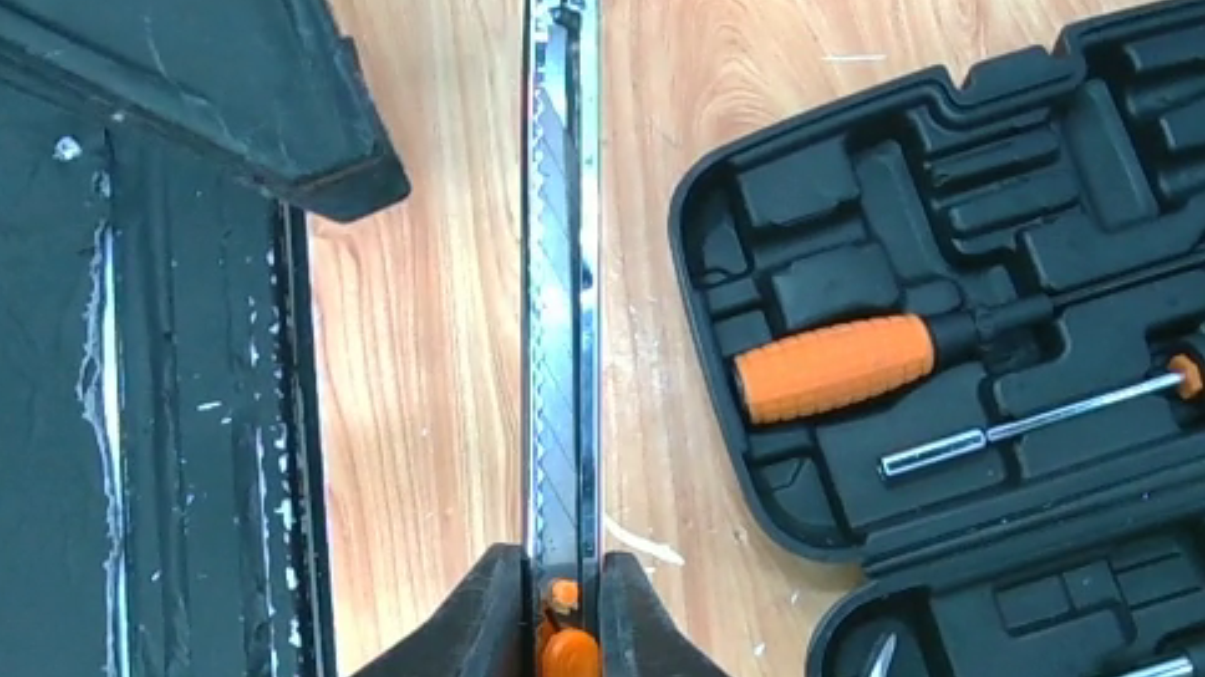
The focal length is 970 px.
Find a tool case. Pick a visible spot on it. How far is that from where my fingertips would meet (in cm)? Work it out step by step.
Where the fingertips would meet: pixel (563, 573), depth ≈ 14.9 cm
Tool case: pixel (1201, 153), depth ≈ 32.0 cm
Ahead = object depth - fingertip depth = 32.0 - 14.9 = 17.1 cm
Right of the fingertips ≈ 20.5 cm
Down from the fingertips ≈ -11.7 cm
Total distance = sqrt(ahead^2 + right^2 + down^2) = sqrt(17.1^2 + 20.5^2 + (-11.7)^2) = 29.1 cm
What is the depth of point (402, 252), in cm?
36.1
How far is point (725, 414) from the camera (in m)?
0.309
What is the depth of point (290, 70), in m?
0.113
